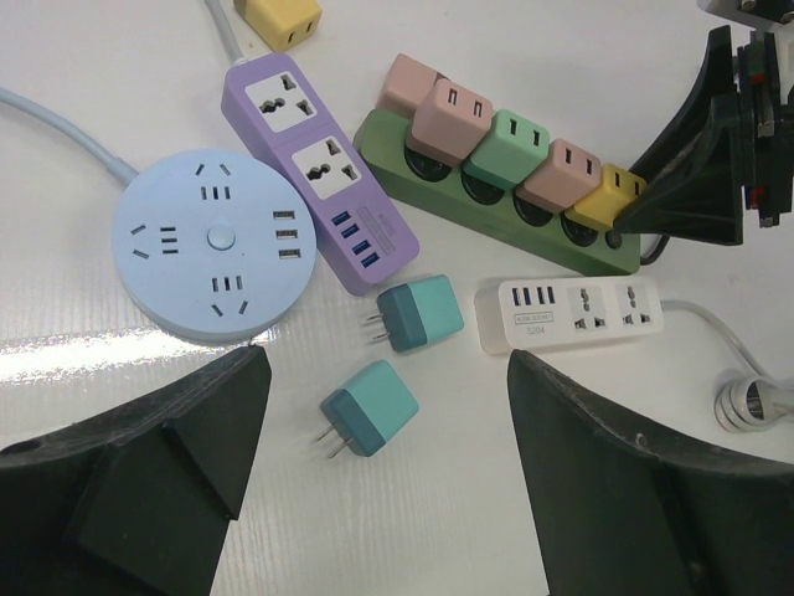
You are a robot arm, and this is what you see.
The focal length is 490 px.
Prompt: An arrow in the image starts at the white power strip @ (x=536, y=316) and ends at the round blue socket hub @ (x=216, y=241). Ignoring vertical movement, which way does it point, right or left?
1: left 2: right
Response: 1

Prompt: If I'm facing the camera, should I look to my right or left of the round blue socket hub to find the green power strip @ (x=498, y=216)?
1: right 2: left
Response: 2

